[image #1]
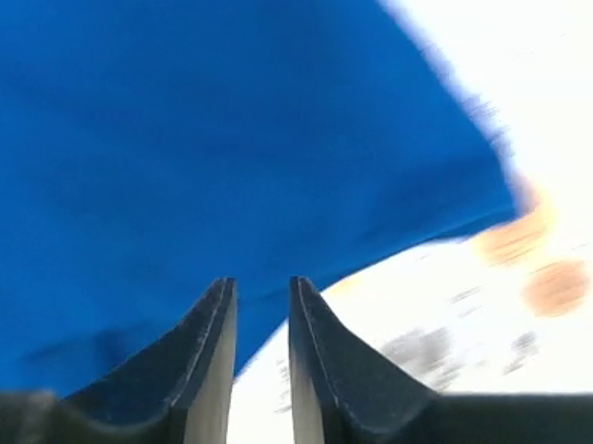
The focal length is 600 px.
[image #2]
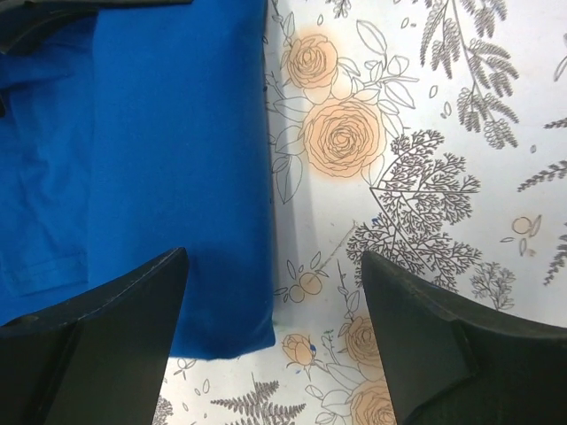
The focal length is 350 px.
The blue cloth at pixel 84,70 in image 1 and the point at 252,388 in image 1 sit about 5.5 in from each other.
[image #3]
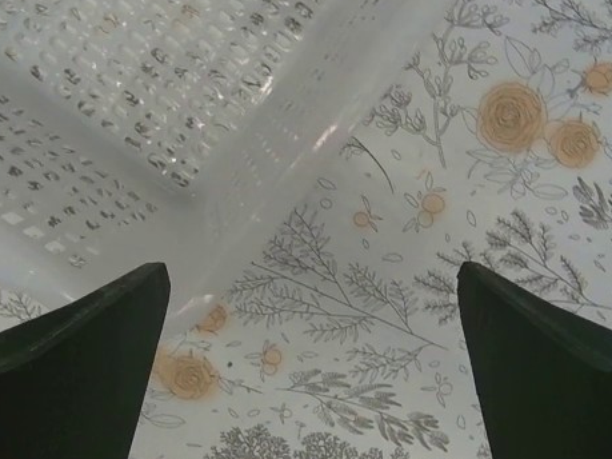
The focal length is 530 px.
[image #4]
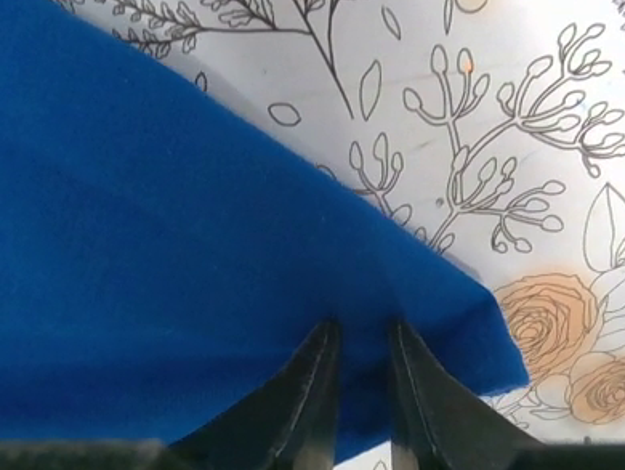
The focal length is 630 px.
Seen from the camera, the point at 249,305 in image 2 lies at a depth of 6.2 in.
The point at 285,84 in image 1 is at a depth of 7.3 in.
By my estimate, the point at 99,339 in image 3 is 4.1 in from the camera.
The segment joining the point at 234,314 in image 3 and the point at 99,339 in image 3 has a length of 8.2 in.
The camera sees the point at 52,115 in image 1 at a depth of 6.8 in.
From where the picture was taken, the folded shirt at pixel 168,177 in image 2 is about 6.3 in away.
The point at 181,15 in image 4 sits 4.4 in from the camera.
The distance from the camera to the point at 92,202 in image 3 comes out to 10.2 in.
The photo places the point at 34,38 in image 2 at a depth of 7.6 in.
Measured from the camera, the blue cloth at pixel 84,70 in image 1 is 6.7 in away.
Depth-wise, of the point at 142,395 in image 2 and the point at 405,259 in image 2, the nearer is the point at 142,395 in image 2.
